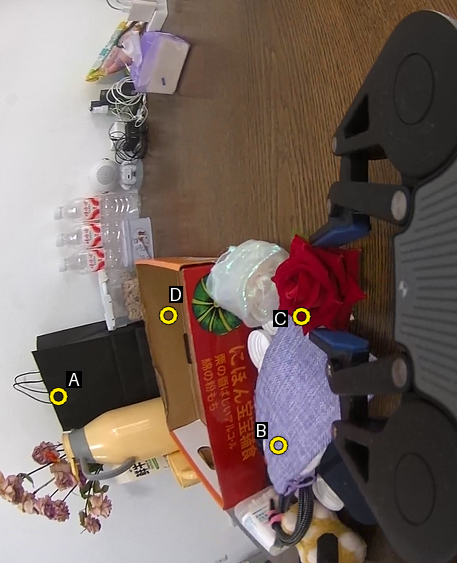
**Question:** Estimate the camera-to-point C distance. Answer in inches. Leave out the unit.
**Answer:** 5.6

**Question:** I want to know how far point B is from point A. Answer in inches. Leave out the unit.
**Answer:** 24.6

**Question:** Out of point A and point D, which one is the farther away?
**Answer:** point A

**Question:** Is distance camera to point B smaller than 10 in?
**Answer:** yep

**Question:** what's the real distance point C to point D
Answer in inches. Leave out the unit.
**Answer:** 14.4

